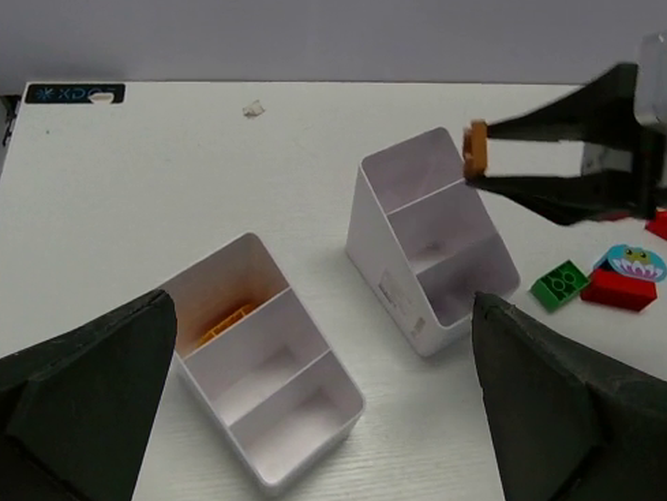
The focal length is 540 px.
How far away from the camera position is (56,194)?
55.6cm

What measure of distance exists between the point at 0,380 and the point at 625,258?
1.909 ft

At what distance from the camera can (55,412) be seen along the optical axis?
8.9 cm

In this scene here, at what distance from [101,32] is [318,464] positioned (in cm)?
51.2

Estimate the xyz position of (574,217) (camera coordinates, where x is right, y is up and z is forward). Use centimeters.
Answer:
(16.1, 2.2, 35.3)

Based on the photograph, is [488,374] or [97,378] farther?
[488,374]

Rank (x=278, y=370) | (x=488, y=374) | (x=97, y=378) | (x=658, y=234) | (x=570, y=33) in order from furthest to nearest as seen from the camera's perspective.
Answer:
(x=570, y=33), (x=658, y=234), (x=278, y=370), (x=488, y=374), (x=97, y=378)

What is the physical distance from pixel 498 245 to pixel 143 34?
45.4 cm

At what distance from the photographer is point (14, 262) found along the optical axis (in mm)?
512

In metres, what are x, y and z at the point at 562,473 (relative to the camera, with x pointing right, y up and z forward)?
(0.037, -0.036, 0.087)

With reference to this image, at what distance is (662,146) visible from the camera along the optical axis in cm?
28.0

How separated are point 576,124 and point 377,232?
0.624ft

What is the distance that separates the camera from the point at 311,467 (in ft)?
1.446

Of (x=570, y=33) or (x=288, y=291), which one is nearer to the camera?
(x=288, y=291)

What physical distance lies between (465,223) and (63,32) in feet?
1.592

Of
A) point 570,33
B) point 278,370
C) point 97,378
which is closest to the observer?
point 97,378

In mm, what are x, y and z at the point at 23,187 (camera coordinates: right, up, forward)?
(-323, 65, 557)

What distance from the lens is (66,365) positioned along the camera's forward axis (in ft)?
0.305

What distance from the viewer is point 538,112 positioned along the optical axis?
34.2 centimetres

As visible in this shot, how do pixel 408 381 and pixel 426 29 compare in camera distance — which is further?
pixel 426 29

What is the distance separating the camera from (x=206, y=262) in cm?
38.6

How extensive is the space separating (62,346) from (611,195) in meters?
0.280

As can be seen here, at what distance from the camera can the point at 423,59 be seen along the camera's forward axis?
2.214 ft
